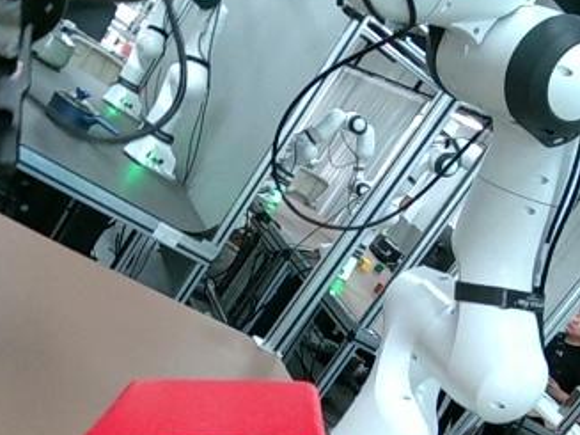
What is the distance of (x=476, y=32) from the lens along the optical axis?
0.698 metres

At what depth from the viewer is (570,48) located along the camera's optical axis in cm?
65.9

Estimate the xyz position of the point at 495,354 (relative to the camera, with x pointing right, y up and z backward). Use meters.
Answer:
(0.230, -0.154, -0.770)

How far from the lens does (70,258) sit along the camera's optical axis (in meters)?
1.352

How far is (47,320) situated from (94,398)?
7.61 inches

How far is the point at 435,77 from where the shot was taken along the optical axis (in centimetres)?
77.0

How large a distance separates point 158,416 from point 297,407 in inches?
1.27

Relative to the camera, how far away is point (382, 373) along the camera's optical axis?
0.894m

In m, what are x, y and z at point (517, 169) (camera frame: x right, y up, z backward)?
(0.238, 0.048, -0.747)

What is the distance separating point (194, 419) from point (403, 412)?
770 millimetres

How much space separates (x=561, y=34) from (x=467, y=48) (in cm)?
8.6

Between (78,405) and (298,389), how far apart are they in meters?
0.782

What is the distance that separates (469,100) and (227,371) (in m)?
0.761

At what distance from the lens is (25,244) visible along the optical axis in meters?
1.280

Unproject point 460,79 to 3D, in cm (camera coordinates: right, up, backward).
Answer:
(17.2, 13.9, -73.0)

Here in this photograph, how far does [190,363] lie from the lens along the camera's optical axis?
122.9cm

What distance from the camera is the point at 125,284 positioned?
4.601 ft

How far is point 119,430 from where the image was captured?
0.450 feet
